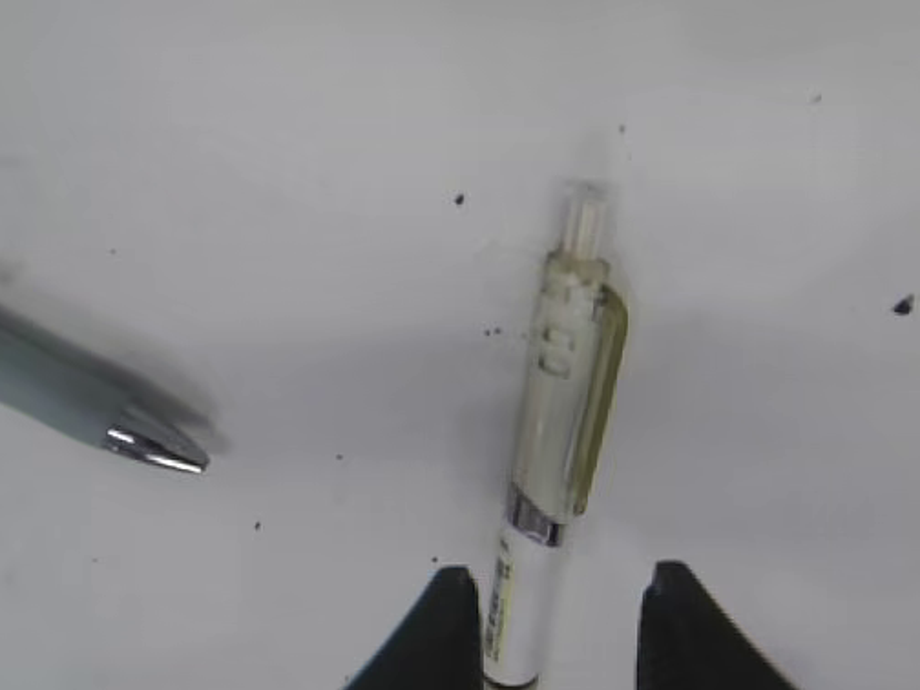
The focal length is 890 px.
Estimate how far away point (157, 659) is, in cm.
18.7
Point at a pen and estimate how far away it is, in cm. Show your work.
Location: (24, 375)
Opposite edges: (65, 434), (99, 375)
Size in the image = sqrt((99 - 65)^2 + (434 - 375)^2) = 68 px
True size: about 1.2 cm
Distance = focal length * true size / size in the image = 890 * 1.2 / 68 = 15.7 cm
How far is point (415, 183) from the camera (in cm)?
14.9
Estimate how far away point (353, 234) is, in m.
0.15
